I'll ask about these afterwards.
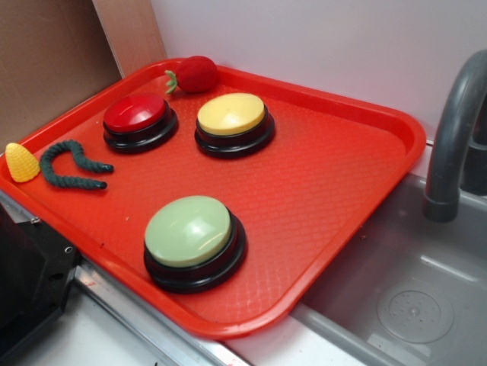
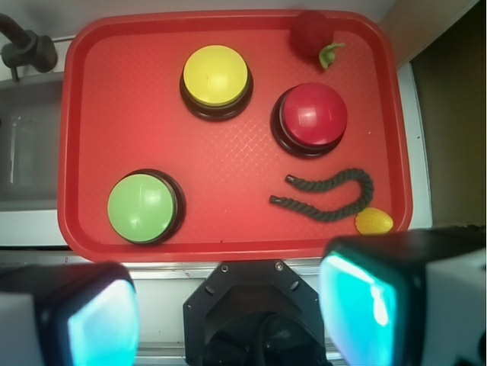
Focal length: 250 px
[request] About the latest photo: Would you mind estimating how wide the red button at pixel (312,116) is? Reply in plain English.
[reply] Looks like 0.07 meters.
